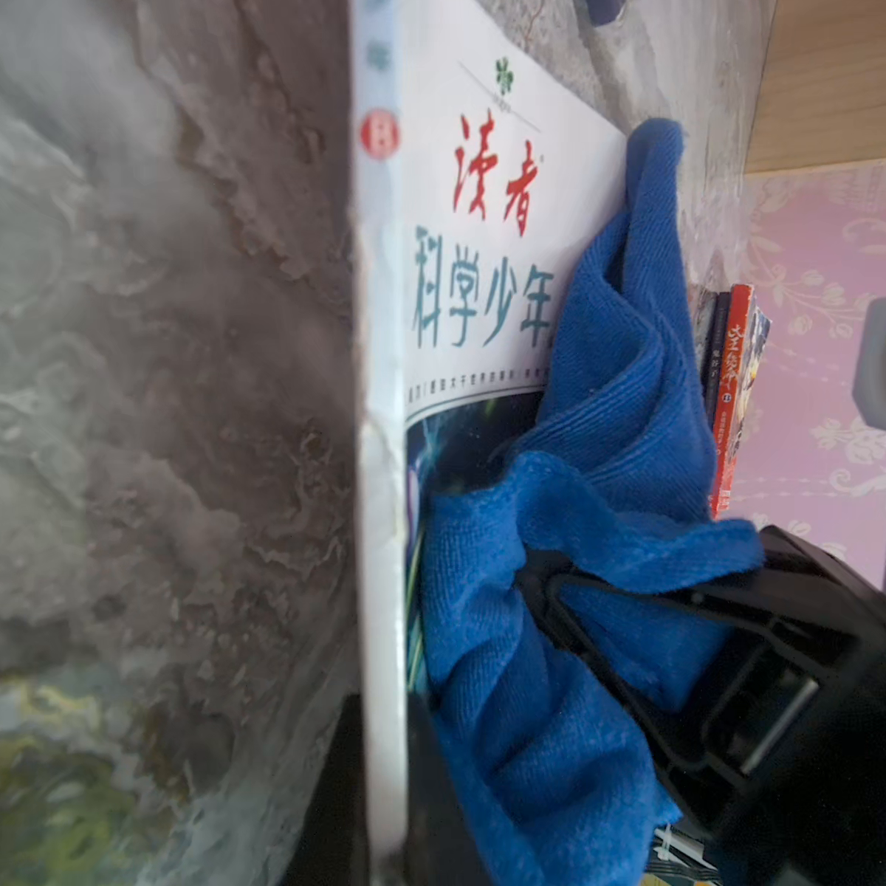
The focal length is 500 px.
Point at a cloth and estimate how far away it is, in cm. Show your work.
Location: (602, 490)
Opposite edges: (503, 476), (761, 561)
Size in the image = √((761 − 503)² + (561 − 476)²) = 272 px
Actual size ≈ 7.1 cm
Depth = focal length × actual size ÷ size in the image = 500 × 7.1 ÷ 272 = 13.1 cm
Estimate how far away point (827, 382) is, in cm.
59.7
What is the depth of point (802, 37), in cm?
45.3
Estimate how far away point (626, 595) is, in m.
0.132
